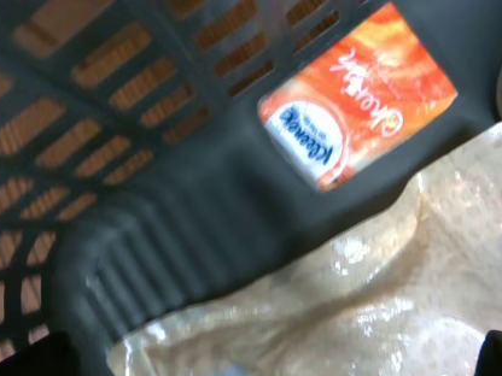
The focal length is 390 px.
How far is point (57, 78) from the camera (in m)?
0.113
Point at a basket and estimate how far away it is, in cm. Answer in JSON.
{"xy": [57, 106], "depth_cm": 12.3}
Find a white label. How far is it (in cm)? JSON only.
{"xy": [302, 124], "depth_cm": 17.5}
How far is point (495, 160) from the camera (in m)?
0.170
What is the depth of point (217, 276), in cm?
20.7
